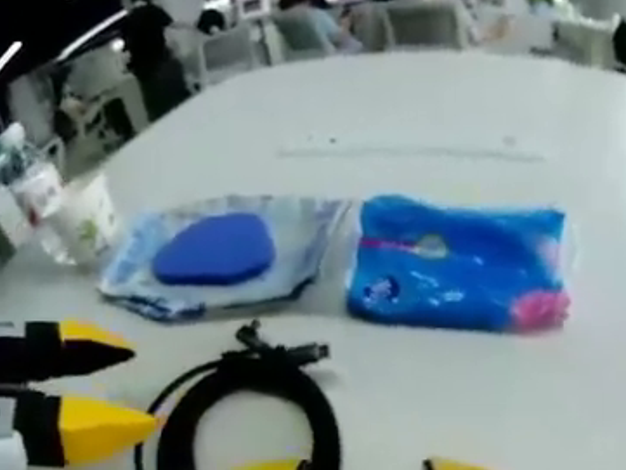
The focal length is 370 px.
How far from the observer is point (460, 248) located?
20.9 cm

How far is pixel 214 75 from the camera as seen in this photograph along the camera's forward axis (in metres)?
2.591

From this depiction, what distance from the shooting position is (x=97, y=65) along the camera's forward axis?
3.680 m

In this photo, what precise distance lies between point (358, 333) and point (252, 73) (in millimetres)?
947

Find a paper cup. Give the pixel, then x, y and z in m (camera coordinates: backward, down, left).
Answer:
(92, 215), at (-0.309, -0.027, 0.212)

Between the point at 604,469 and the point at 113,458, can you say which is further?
the point at 113,458

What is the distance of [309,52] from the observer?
2100 millimetres

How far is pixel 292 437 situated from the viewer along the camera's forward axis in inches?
6.28

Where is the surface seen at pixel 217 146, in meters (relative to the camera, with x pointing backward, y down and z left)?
(-0.510, -0.130, 0.138)

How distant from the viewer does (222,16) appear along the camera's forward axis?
93.44 inches

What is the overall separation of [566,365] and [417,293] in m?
0.094

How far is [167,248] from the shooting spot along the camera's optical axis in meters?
0.297

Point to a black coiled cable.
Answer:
(243, 437)

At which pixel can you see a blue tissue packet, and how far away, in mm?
(462, 262), 203 mm

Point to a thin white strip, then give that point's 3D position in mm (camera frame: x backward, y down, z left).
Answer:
(411, 148), at (-370, -94, -101)

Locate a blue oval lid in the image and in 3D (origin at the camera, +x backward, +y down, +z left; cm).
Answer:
(212, 250), at (-27.7, 1.0, 7.8)

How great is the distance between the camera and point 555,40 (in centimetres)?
342.5

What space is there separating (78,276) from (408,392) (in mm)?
351

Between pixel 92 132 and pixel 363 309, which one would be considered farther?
pixel 92 132

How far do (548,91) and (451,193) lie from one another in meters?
0.395

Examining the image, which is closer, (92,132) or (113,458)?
(113,458)

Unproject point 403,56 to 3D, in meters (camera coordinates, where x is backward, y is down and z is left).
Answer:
(-0.784, -0.434, -0.197)
